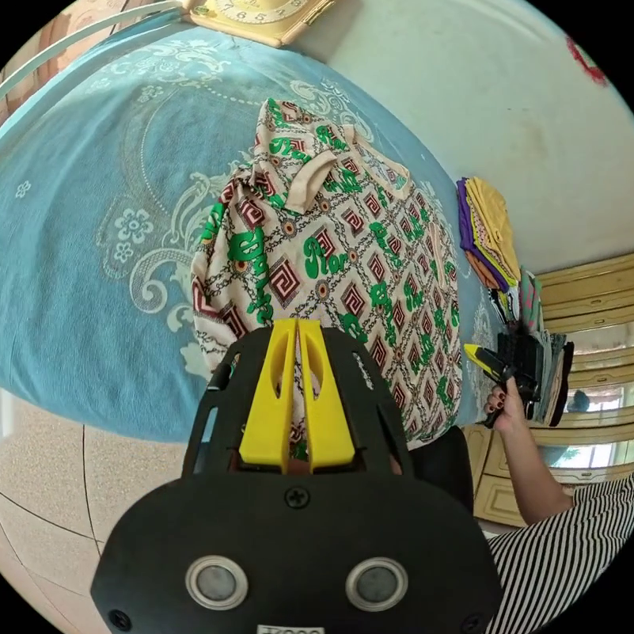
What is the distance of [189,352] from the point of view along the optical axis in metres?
0.179

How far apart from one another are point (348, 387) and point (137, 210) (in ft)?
0.816

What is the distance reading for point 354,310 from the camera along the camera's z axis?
0.311 meters

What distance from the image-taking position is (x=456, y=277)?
0.540m

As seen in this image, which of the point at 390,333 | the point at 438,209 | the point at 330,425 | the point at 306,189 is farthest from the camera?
the point at 438,209

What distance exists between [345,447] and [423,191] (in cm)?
72.0

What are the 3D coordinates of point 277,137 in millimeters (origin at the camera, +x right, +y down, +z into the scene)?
(-56, -286, 283)

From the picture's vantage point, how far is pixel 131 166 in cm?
15.9

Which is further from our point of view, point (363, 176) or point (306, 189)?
point (363, 176)

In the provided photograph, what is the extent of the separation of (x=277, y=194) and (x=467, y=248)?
0.733 metres

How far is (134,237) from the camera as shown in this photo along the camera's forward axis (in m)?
0.160

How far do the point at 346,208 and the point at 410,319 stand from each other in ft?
0.739

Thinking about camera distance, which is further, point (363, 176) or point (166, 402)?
point (363, 176)

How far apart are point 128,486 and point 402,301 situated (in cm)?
98.2

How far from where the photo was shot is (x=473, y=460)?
51.39 inches

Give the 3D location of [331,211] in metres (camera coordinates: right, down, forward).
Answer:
(0.024, -0.161, 0.320)

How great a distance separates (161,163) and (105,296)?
16.7 centimetres

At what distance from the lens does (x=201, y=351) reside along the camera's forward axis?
185mm

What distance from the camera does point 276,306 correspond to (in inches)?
9.45

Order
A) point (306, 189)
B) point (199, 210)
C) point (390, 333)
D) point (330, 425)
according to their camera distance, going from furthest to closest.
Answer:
point (390, 333) > point (306, 189) > point (199, 210) > point (330, 425)

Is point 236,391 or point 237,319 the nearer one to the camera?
point 236,391

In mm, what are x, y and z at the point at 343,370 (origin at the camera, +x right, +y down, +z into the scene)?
(12, 22, 91)

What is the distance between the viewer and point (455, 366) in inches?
19.35
